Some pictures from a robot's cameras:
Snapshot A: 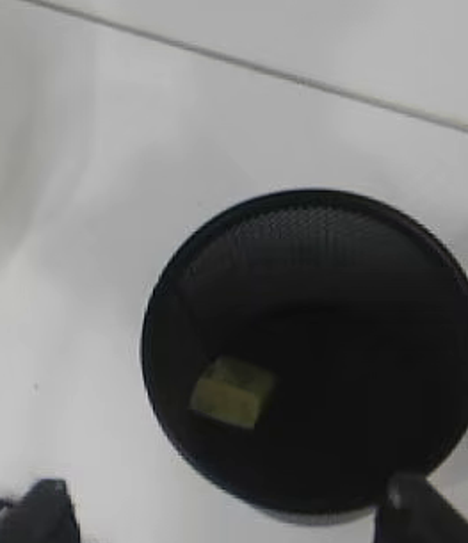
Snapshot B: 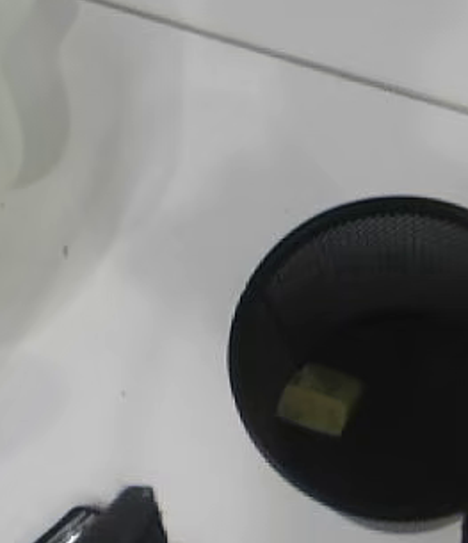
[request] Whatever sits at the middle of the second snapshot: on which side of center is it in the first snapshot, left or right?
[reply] left
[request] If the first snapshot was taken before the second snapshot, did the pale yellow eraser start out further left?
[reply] yes
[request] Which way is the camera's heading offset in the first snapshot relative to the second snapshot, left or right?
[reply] right
